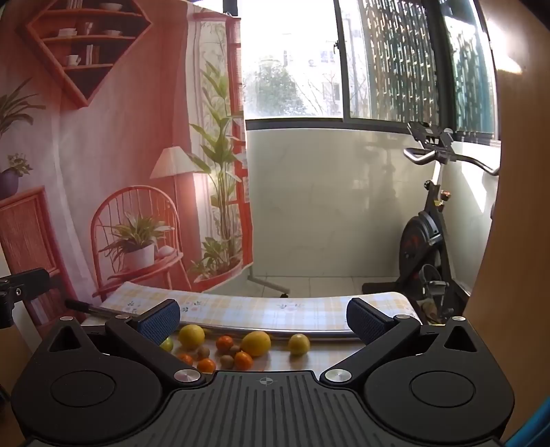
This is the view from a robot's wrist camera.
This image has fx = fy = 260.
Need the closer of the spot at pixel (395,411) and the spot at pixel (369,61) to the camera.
the spot at pixel (395,411)
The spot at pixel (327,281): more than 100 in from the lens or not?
no
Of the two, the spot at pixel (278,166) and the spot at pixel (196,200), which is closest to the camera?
the spot at pixel (196,200)
